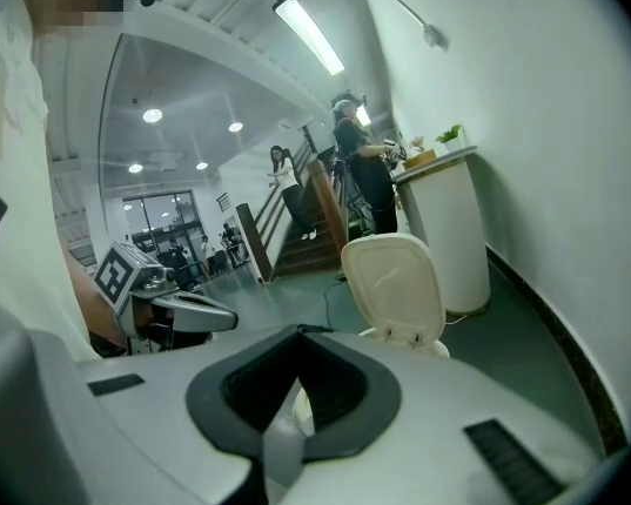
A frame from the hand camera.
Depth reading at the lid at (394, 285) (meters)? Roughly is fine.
0.3
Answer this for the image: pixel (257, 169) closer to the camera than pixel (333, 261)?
No
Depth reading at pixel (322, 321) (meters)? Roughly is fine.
1.3
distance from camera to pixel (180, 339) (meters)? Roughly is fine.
0.2
